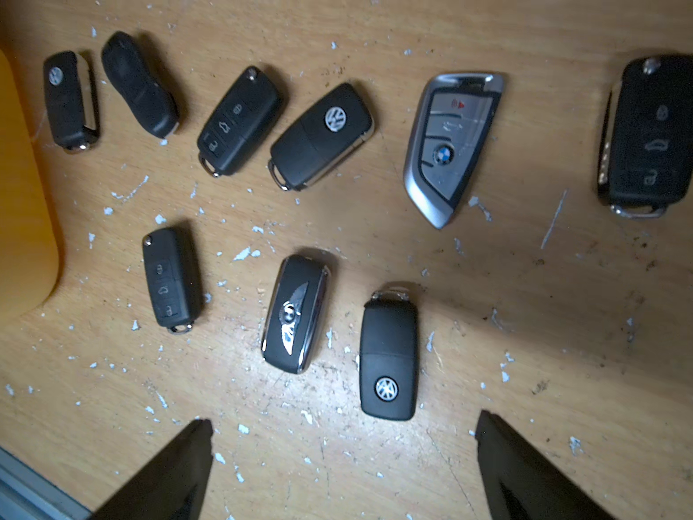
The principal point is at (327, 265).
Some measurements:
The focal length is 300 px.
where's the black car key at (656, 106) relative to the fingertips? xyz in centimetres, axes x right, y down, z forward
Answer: [14.6, -11.8, 4.1]
